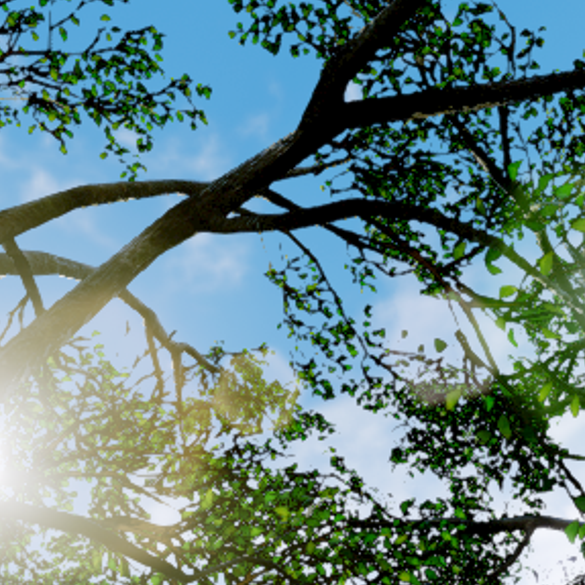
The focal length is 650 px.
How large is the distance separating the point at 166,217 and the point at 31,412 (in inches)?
206

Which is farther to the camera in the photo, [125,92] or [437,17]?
[125,92]

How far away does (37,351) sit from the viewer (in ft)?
12.2

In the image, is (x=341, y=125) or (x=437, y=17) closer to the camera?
(x=341, y=125)

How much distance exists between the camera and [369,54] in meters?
3.76

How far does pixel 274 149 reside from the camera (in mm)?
3765

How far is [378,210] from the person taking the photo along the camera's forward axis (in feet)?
10.6

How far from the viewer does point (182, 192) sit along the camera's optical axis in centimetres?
818

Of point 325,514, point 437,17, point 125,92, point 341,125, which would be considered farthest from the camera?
point 125,92

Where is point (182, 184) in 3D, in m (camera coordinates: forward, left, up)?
(8.15, 1.28, 1.24)

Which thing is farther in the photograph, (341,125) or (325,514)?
(325,514)

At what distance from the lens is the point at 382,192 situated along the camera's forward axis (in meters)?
10.3

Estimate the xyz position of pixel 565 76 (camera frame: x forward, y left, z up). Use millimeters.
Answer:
(3442, -1424, 1097)

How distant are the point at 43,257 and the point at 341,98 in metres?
5.58

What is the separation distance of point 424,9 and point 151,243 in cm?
650

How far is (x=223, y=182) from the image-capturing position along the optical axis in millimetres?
3802

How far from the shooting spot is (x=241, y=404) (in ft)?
49.2

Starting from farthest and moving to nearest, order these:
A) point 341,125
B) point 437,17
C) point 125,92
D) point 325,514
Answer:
point 125,92 → point 437,17 → point 325,514 → point 341,125

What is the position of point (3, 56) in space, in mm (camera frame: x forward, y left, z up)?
(9115, 3664, 2953)

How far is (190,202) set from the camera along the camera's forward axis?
3.84 metres

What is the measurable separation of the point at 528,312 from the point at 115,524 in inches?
128

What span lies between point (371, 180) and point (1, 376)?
8389 mm

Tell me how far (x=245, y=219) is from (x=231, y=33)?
244 inches
